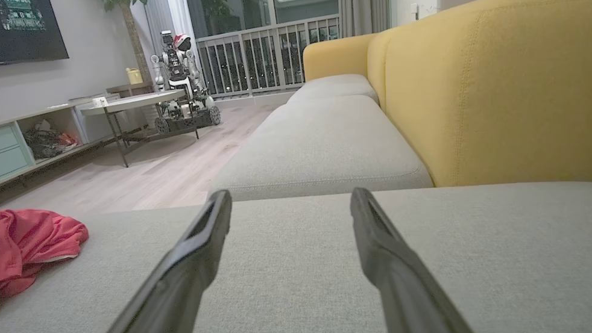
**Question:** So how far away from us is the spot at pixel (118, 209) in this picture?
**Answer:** 1.51 metres.

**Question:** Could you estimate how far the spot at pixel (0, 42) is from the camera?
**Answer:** 2.05 metres.

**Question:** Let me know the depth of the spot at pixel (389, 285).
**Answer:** 0.07 metres.

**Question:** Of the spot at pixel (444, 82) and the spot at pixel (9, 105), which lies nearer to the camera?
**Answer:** The spot at pixel (444, 82).

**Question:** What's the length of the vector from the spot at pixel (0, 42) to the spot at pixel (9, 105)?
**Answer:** 0.46 metres.

